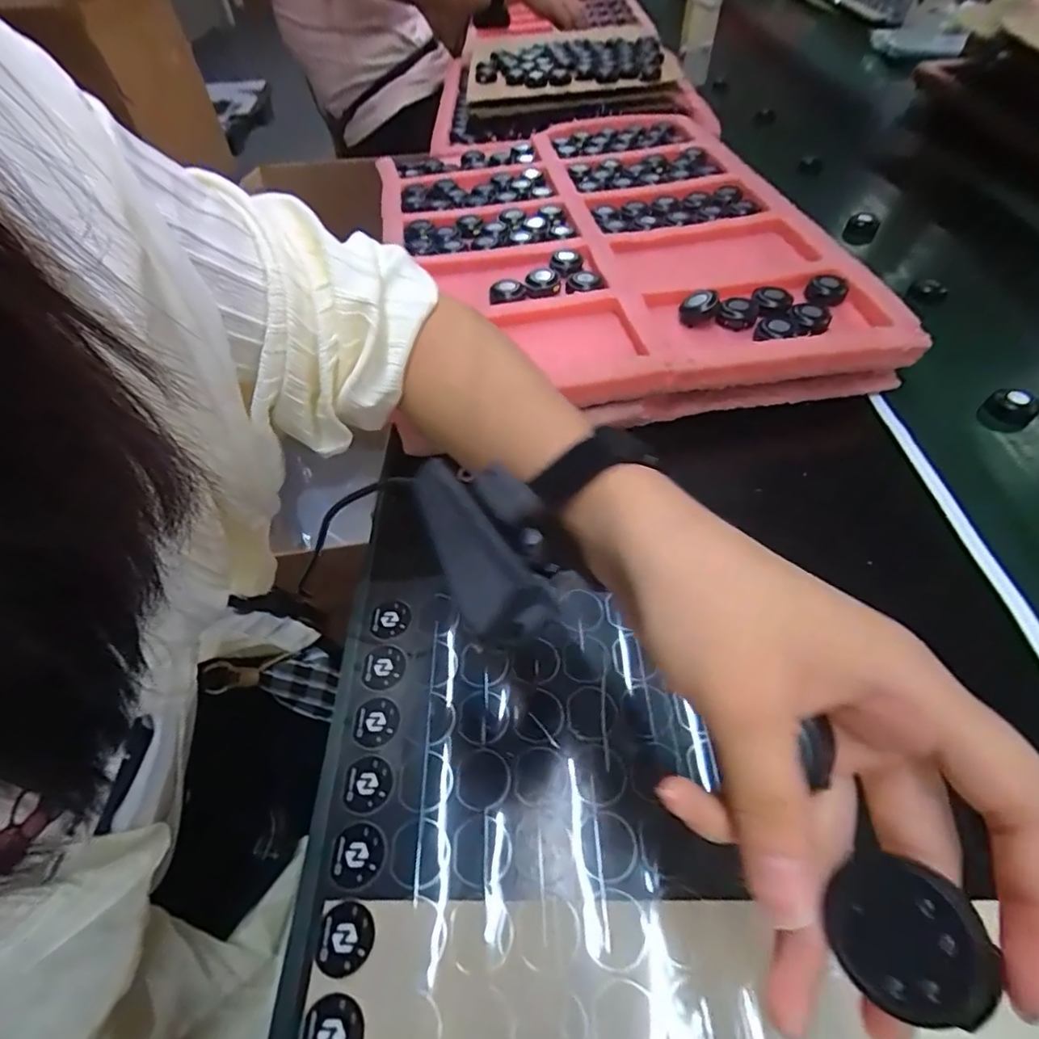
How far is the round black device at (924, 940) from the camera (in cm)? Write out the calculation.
Edge pixels: (915, 861), (915, 1027)
Actual size ≈ 3.6 cm
Size in pixels = 1027 - 861 = 166 px
Focal length ≈ 550 px
Distance = focal length * actual size / size in pixels = 550 * 3.6 / 166 = 11.9 cm
